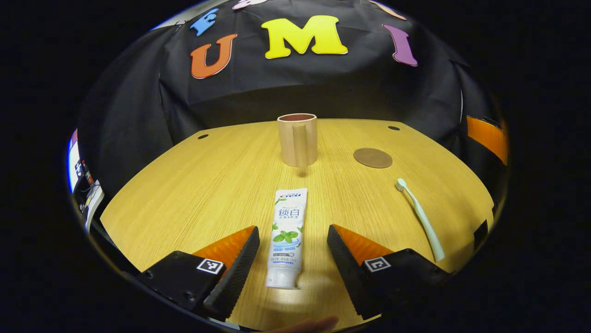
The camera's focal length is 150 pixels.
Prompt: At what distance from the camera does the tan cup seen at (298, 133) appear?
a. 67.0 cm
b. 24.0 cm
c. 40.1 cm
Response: b

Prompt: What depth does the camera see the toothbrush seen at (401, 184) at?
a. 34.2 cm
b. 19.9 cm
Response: b

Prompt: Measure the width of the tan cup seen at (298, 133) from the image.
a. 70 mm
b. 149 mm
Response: a

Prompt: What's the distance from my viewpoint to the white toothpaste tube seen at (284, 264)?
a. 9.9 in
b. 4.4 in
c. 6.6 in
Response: b

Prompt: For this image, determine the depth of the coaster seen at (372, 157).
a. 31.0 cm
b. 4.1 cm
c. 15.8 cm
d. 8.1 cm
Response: a

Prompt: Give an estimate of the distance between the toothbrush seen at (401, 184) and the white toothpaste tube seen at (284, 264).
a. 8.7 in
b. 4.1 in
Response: a

